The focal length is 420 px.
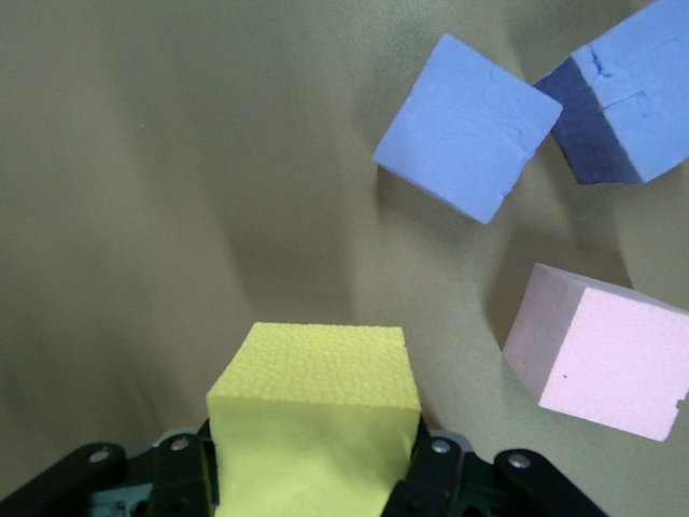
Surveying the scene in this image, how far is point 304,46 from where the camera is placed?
0.234 meters

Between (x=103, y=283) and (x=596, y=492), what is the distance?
0.347 m

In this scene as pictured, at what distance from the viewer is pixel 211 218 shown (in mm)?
257

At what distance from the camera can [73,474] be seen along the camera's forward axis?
0.321ft

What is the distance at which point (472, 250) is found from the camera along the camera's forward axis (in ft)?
0.803

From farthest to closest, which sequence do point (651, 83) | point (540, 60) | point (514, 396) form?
point (514, 396) > point (540, 60) > point (651, 83)

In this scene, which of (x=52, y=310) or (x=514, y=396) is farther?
(x=52, y=310)

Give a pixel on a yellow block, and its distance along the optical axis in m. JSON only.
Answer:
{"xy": [313, 414], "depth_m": 0.113}

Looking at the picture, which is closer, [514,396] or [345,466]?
[345,466]

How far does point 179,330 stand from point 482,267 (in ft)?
0.645

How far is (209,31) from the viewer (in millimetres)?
237

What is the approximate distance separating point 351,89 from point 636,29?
5.25 inches

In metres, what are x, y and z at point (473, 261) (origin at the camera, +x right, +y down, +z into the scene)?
(0.074, -0.001, 0.246)

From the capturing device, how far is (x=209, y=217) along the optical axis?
0.257 meters

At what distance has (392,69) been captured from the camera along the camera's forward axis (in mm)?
231

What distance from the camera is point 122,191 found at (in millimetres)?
260

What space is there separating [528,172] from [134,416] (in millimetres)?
301

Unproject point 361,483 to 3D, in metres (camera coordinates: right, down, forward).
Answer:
(0.004, 0.062, 0.117)
